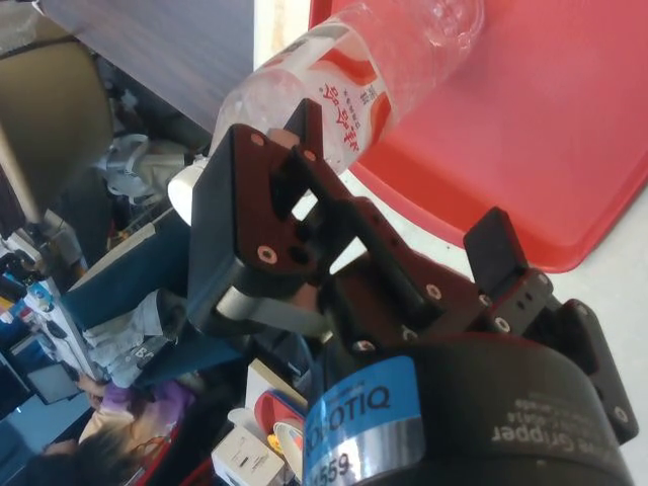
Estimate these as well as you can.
- real distance the surface at (145, 365) to the surface at (183, 275): 0.36 metres
- real distance the surface at (179, 303) to the surface at (248, 397): 0.77 metres
- real distance the surface at (81, 358) to the surface at (506, 118): 2.60 metres
